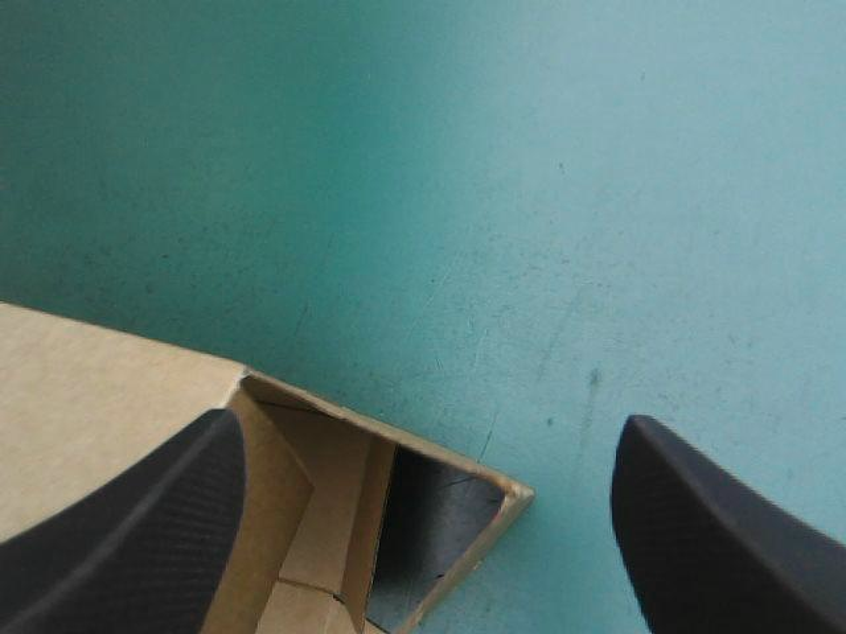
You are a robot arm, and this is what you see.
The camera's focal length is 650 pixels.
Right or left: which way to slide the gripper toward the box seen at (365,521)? left
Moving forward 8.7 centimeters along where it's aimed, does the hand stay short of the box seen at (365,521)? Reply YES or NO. YES
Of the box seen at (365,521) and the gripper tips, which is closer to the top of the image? the gripper tips
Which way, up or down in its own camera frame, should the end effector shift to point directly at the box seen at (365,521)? down
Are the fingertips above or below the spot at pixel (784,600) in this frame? above
